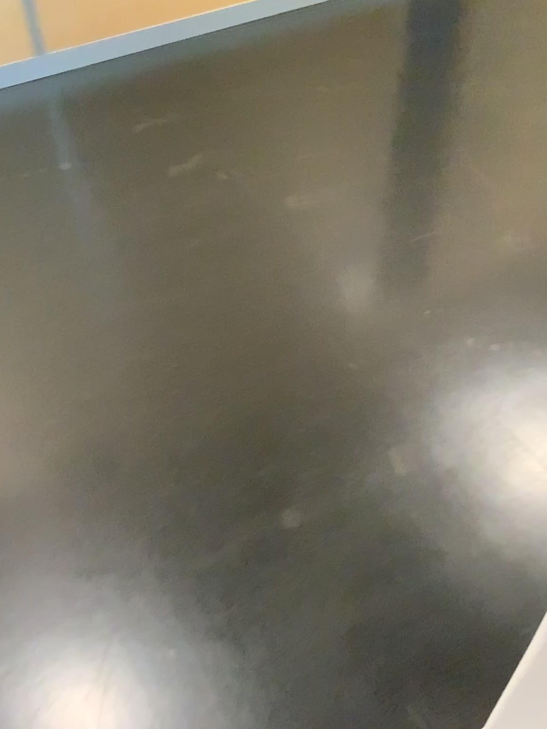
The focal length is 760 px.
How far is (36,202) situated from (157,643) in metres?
1.42

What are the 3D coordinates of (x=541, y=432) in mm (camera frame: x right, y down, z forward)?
(565, 142, 1626)

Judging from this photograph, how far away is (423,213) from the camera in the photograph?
2.17 m

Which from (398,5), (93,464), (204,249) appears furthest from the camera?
(398,5)

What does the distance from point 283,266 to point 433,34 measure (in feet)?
5.16

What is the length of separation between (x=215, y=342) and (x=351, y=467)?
0.47 meters

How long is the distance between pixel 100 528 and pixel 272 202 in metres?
1.14

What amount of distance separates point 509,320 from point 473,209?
1.51ft

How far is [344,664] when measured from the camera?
50.7 inches

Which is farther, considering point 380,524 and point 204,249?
point 204,249

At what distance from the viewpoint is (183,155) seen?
2401mm

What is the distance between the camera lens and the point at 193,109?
2.61m

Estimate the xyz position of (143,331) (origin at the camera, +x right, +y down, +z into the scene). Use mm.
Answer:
(-317, -80, 1842)

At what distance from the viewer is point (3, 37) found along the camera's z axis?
2615mm

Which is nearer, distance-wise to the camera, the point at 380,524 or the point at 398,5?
the point at 380,524

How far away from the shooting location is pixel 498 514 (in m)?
1.48

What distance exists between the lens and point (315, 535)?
1458 mm

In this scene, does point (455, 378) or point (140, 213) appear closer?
point (455, 378)

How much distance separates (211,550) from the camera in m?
1.44

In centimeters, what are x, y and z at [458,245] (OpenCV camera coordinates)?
(50, -32, 206)

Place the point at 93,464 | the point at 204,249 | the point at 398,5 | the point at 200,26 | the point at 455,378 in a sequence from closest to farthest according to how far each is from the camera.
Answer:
1. the point at 93,464
2. the point at 455,378
3. the point at 204,249
4. the point at 200,26
5. the point at 398,5

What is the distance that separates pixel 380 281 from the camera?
6.43ft

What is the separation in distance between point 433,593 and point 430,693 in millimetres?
177
